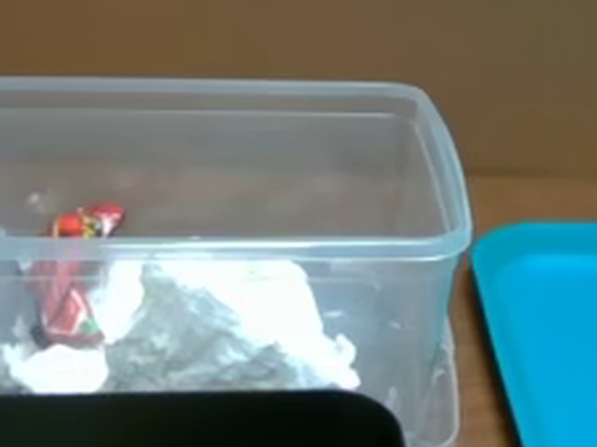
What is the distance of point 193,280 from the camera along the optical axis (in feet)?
0.996

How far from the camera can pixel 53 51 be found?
61.6 cm

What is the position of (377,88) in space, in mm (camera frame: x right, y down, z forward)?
(42, -70, 452)

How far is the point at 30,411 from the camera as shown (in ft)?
1.049

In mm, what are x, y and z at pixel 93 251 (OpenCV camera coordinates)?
(-69, 10, 296)

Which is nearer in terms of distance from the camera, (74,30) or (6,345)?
(6,345)

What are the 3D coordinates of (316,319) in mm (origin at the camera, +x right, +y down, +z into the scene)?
(7, 35, 311)

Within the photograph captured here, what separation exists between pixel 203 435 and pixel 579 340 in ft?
0.669

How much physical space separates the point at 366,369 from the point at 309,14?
32.6 centimetres

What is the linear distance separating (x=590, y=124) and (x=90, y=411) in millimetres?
423

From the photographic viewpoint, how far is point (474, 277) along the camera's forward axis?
1.577ft

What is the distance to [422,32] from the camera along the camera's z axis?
582 millimetres

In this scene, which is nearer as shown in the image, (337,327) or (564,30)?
(337,327)

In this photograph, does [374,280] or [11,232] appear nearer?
[374,280]

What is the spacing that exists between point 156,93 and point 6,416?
19.8 centimetres

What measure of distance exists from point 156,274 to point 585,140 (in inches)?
15.92

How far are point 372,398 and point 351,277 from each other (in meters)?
0.047

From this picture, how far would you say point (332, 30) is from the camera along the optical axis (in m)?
0.587

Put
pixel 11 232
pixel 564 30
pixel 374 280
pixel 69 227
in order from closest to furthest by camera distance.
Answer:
pixel 374 280 < pixel 69 227 < pixel 11 232 < pixel 564 30

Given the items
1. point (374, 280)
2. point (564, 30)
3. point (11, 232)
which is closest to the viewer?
point (374, 280)

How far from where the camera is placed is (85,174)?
481mm

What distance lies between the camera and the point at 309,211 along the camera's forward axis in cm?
49.1

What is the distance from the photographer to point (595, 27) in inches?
22.41
